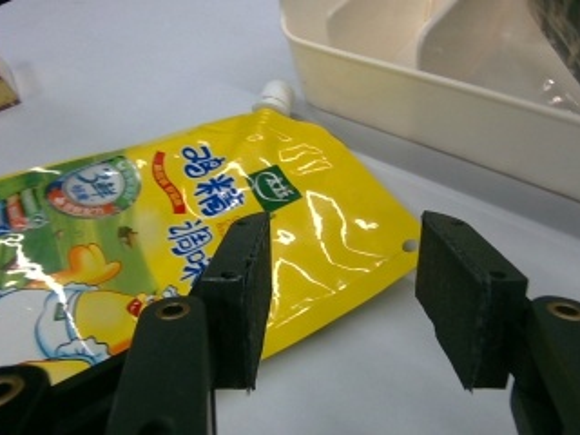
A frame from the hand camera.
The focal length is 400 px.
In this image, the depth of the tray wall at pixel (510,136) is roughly 16.5cm.
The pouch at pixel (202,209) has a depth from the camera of 19.6cm.
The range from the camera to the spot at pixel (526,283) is 6.6cm.
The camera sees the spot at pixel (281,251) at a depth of 17.2cm.
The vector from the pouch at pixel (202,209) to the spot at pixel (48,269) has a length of 6.8cm.
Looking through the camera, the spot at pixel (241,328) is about 7.3cm away.
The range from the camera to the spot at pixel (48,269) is 16.6cm.
